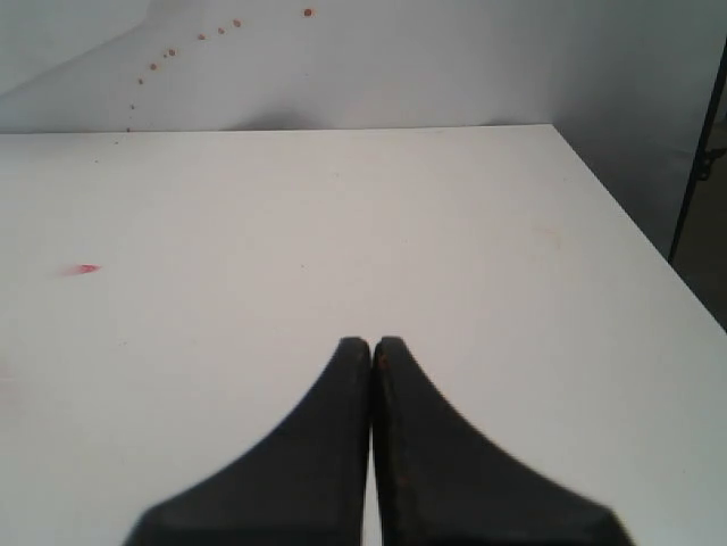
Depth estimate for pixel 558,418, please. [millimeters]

Approx. 336mm

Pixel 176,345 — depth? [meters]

Approx. 0.387m

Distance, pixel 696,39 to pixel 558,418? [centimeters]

Approx. 52.5cm

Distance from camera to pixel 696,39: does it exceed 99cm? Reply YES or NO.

NO

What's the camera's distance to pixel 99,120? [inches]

Approx. 27.7in

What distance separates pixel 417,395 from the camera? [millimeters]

Approx. 90mm

